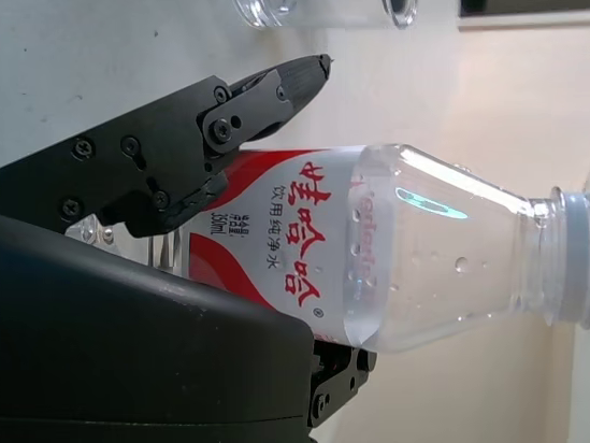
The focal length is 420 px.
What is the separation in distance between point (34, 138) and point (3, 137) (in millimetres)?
10

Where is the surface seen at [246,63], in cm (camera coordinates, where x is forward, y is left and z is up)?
(23.5, 2.7, 8.8)

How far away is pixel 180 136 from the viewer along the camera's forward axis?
0.087 m

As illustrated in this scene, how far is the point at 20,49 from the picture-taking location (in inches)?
5.12

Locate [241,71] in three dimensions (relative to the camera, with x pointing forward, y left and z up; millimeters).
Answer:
(232, 30, 83)

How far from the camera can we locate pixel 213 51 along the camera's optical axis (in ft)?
0.685

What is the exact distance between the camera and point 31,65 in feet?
0.439

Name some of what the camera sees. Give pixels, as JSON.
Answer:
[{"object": "bottle", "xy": [361, 247]}]

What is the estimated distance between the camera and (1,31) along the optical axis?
0.409 feet

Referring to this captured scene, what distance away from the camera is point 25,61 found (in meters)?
0.132

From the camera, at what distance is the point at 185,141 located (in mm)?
88

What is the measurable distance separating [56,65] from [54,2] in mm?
20

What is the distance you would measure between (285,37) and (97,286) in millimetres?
247

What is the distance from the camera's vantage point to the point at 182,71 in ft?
0.632

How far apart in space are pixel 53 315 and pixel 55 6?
0.429ft
